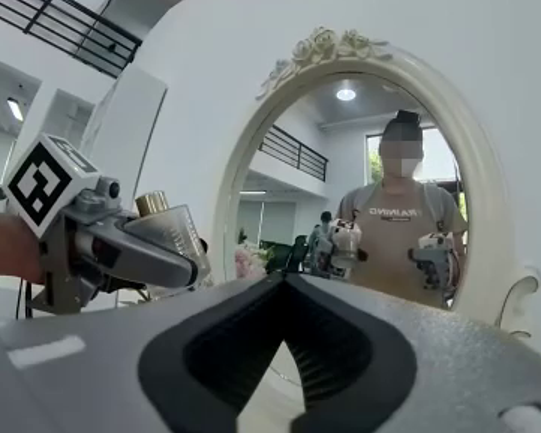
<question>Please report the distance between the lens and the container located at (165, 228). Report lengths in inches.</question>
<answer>approximately 7.9 in</answer>
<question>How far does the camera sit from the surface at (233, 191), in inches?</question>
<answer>approximately 20.1 in</answer>
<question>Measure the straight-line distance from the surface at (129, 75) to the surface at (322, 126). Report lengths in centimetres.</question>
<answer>approximately 110.0 cm</answer>
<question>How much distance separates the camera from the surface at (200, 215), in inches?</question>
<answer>approximately 23.1 in</answer>
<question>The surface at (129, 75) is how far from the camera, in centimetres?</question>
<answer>approximately 90.5 cm</answer>
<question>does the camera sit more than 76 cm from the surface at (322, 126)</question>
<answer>no</answer>
